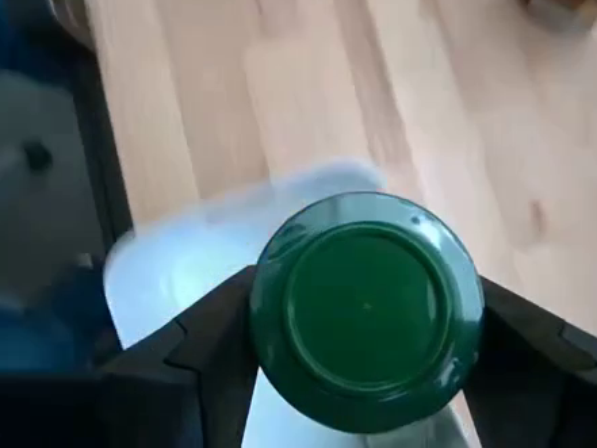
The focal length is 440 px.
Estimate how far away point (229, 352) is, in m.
0.071
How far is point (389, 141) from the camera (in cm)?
29.0
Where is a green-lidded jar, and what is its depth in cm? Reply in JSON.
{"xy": [367, 293], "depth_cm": 7.8}
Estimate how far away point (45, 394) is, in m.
0.035
